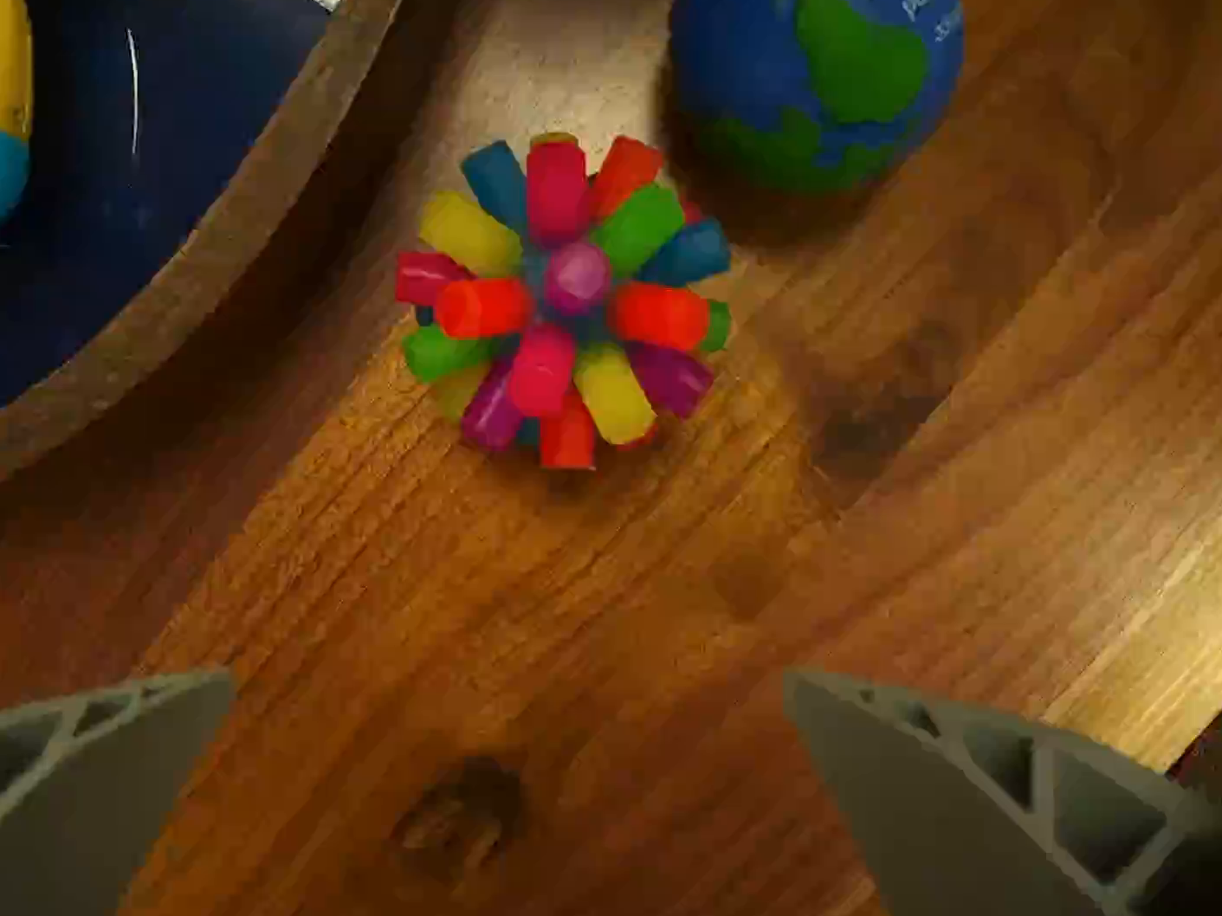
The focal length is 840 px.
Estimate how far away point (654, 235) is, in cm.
16.1
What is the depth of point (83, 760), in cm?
8.0
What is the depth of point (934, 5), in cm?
15.4
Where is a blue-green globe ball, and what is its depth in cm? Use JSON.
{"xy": [817, 18], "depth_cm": 15.2}
